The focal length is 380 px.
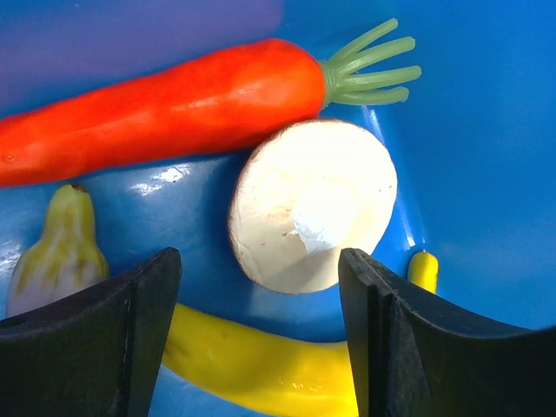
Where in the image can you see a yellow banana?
(258,366)

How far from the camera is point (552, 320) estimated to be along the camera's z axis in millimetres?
178

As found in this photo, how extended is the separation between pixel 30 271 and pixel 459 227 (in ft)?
0.635

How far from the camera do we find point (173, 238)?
6.38 inches

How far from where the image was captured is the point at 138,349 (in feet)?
0.338

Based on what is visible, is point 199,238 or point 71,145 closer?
point 71,145

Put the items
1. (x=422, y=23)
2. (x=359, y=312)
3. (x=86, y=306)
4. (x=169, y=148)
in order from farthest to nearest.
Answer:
(x=422, y=23) > (x=169, y=148) > (x=359, y=312) > (x=86, y=306)

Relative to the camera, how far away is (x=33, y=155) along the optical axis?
12.3cm

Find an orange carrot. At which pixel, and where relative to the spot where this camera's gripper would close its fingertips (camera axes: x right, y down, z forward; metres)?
[136,108], offset (-0.041, -0.053, -0.019)

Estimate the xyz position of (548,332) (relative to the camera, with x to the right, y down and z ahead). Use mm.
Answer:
(30, 14, 42)

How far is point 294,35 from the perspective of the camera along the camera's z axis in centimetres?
15.4

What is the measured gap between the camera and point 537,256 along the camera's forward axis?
0.566 ft

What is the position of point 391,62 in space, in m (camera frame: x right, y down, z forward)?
(0.052, -0.067, 0.173)

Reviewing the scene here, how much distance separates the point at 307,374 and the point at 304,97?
112 mm

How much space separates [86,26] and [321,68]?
0.091 metres

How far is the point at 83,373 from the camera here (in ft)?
0.240

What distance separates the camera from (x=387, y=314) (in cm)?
8.8

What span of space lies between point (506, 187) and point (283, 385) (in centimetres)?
13.2

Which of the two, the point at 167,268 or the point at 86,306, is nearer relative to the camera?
the point at 86,306
